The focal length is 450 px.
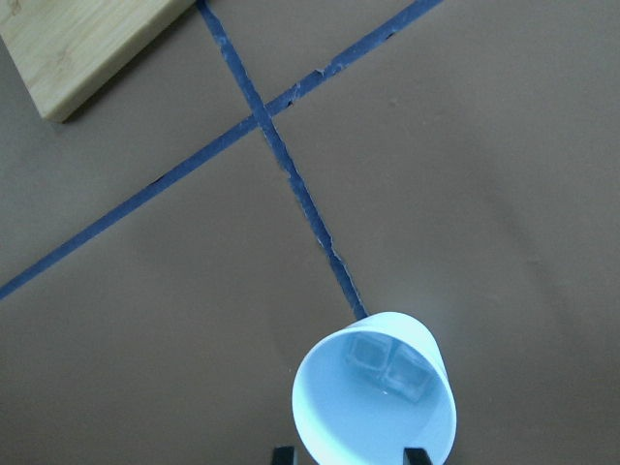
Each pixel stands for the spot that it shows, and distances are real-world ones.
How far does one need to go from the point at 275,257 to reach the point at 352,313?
2.56 inches

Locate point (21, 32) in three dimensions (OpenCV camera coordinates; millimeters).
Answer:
(-230, -158, 353)

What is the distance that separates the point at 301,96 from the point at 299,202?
71mm

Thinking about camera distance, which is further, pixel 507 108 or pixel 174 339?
pixel 174 339

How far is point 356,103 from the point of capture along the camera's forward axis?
0.287 metres

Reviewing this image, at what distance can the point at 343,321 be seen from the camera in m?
0.297

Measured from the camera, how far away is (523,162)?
258 millimetres

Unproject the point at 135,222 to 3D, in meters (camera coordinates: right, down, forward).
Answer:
(-0.136, -0.007, 0.347)

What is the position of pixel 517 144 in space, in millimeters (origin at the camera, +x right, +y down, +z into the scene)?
(119, -50, 259)

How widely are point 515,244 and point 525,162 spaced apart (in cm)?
4.8

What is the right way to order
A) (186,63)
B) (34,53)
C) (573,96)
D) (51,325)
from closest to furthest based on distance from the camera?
(573,96) < (186,63) < (34,53) < (51,325)

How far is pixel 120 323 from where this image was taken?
0.356m

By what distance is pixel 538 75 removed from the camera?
253mm

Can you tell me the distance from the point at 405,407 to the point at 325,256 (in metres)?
0.105

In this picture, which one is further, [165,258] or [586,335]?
[165,258]

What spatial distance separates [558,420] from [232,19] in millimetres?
329

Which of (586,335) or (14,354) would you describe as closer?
(586,335)

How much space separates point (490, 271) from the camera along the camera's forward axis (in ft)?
0.875

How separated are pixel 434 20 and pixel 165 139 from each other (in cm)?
20.3

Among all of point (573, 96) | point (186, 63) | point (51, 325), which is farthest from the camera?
point (51, 325)

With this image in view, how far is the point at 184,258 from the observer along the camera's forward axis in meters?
0.334

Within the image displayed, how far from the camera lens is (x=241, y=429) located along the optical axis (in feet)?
1.069

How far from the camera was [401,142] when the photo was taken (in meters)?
0.279
